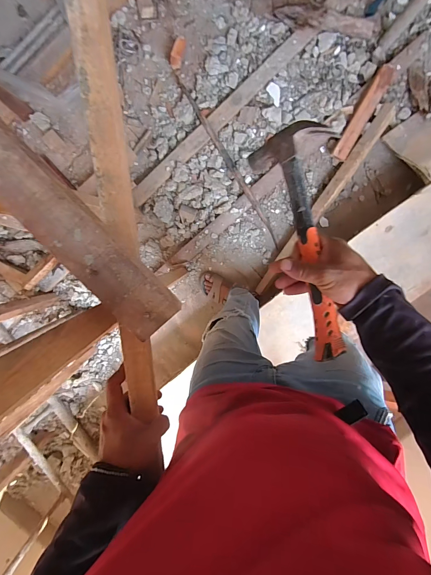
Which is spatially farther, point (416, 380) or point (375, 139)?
point (375, 139)

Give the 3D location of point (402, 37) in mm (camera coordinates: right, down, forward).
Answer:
(698, -929, 1070)

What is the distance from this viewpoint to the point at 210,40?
1097mm

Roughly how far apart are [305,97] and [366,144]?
0.285m

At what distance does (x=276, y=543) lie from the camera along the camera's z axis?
175 mm

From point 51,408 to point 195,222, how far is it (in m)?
0.986

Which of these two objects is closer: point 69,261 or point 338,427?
point 69,261

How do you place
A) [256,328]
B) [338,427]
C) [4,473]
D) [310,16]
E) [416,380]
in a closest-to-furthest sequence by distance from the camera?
1. [416,380]
2. [338,427]
3. [256,328]
4. [310,16]
5. [4,473]

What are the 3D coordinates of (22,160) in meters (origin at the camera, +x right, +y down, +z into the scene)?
(-0.206, -0.135, 0.313)

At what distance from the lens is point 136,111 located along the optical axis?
113.8 centimetres

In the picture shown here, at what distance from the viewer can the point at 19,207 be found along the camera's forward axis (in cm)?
31.8

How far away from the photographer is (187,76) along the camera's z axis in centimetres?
110.9

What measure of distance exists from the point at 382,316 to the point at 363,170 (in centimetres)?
102.8

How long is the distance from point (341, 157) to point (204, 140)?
0.519 m

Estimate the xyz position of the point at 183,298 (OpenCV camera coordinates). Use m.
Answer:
(-0.134, 0.047, 1.230)

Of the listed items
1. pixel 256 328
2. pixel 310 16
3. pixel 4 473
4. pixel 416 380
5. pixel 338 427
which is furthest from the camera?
pixel 4 473

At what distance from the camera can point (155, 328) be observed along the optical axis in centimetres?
34.3

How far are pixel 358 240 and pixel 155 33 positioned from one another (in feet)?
3.564

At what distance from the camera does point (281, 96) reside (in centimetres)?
108.3

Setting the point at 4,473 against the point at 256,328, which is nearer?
the point at 256,328

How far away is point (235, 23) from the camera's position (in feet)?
3.547

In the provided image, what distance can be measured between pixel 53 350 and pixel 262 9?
1385 mm

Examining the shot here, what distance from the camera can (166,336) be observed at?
4.144 feet
